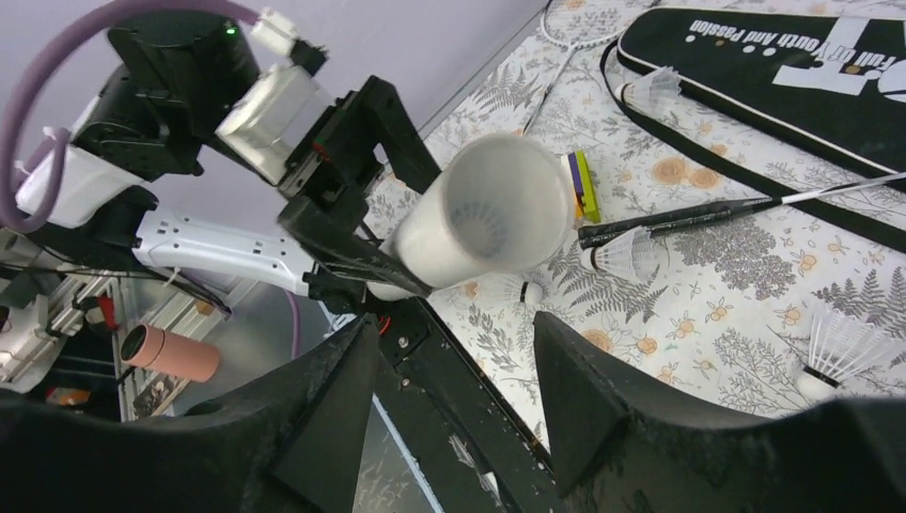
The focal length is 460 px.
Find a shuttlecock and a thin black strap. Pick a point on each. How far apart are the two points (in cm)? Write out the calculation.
Shuttlecock: pixel (624, 257), depth ~ 49.2 cm
Thin black strap: pixel (867, 227), depth ~ 43.9 cm
Difference in the image plane ~ 21.8 cm
Depth difference = 49.2 - 43.9 = 5.3 cm
Distance = sqrt(difference in the image plane**2 + depth difference**2) = sqrt(21.8**2 + 5.3**2) = 22.4 cm
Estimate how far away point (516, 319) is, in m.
0.57
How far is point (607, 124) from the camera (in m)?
0.64
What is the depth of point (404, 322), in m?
0.65
